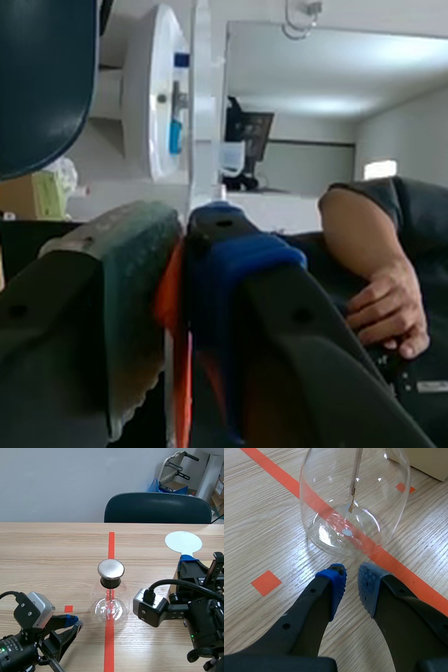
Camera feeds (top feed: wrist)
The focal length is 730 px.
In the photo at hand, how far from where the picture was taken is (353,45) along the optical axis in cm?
257.5

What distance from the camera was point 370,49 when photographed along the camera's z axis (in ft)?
8.508

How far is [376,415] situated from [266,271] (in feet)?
0.109

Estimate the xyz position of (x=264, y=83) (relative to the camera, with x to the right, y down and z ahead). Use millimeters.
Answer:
(165, -578, 2992)

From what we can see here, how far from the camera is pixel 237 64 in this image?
111.59 inches

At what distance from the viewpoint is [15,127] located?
57.0 centimetres

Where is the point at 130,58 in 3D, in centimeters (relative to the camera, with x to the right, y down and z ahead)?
(-28.0, -49.3, 218.7)

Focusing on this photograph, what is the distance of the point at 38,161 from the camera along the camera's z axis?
60.1cm

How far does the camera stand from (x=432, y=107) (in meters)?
2.811

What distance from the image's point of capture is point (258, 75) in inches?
115.41

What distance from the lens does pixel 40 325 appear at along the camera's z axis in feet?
0.279

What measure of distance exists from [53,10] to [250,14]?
205.9 centimetres

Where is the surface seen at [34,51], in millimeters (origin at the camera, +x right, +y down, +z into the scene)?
(-143, -130, 554)

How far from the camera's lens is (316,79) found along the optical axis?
9.532 ft

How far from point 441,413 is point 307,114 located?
7.251ft
